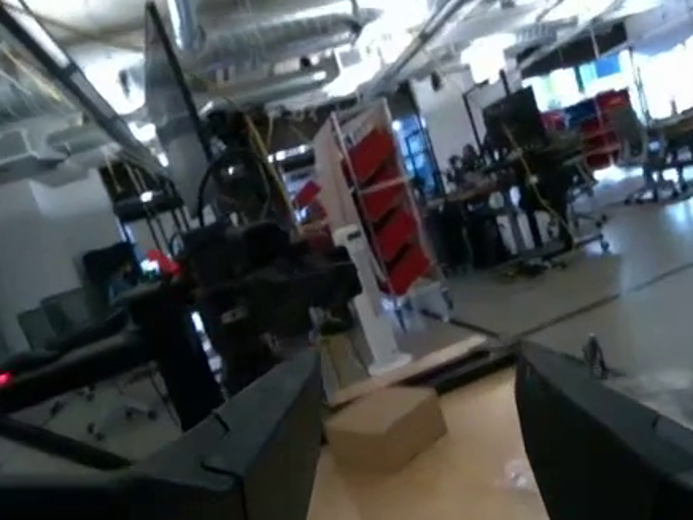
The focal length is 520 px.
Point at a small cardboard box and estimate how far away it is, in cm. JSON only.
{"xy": [388, 425], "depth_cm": 57.6}
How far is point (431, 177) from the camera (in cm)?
496.3
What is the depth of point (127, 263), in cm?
468.4
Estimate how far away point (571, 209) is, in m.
4.238
